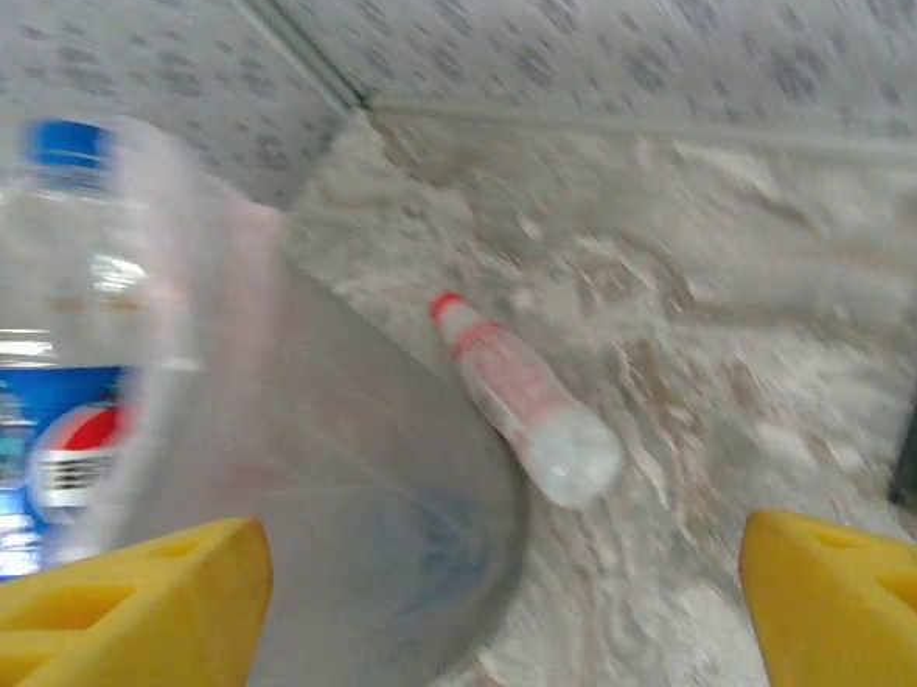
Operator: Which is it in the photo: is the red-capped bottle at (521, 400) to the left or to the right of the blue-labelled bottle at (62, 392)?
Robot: Right.
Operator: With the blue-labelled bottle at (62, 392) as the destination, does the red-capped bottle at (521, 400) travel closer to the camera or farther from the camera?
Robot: Closer.
